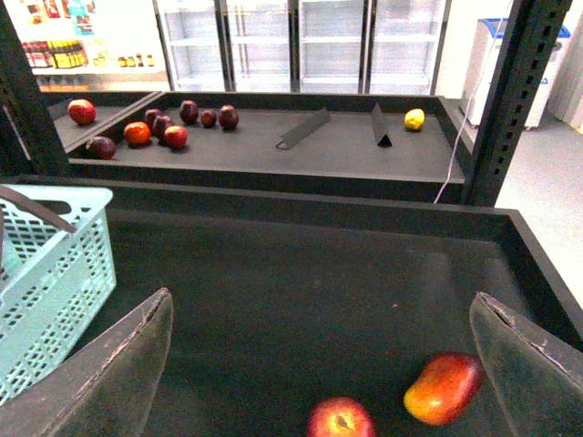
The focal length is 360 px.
depth check: the spot at pixel [81, 128] beyond the spot at pixel [341, 317]? Write 1 for yes and 0 for no. 1
Along the viewing direction, how far away is the spot at pixel [25, 317]? In centimeters, please. approx. 42.9 cm
The spot at pixel [494, 150] or the spot at pixel [352, 325]: which one is farther away from the camera? the spot at pixel [494, 150]
Quick sanity check: the spot at pixel [42, 401] more than 10 cm out from the camera? Write 1 for yes and 0 for no. 0
How much distance separates the camera from the spot at pixel [515, 401]? In centimeters, please. approx. 8.4 cm
